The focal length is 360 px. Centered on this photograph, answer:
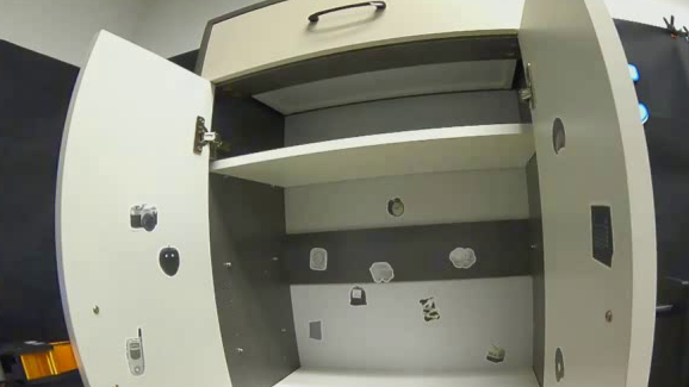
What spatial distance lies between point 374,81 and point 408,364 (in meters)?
0.476

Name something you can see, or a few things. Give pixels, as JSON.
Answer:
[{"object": "single white shoe cabinet", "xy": [388, 158]}]

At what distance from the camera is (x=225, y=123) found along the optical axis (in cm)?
46.1

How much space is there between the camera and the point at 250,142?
1.682ft

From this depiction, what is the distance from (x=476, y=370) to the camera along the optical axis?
445mm

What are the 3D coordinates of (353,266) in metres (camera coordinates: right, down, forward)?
(0.013, 0.124, 0.540)

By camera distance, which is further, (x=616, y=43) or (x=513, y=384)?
(x=513, y=384)

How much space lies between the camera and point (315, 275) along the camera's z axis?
1.836 ft

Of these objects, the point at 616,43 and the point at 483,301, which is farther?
the point at 483,301

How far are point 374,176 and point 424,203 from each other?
0.084 m

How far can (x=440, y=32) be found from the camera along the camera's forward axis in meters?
0.321

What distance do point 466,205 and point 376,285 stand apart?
0.190 meters

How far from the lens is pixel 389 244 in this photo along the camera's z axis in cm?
52.5

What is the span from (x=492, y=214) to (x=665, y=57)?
518 mm

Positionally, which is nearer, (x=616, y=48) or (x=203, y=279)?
(x=616, y=48)

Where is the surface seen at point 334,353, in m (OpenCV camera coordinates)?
(-0.026, 0.290, 0.537)

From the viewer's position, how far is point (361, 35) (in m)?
0.349

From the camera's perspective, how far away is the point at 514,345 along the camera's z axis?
0.440m
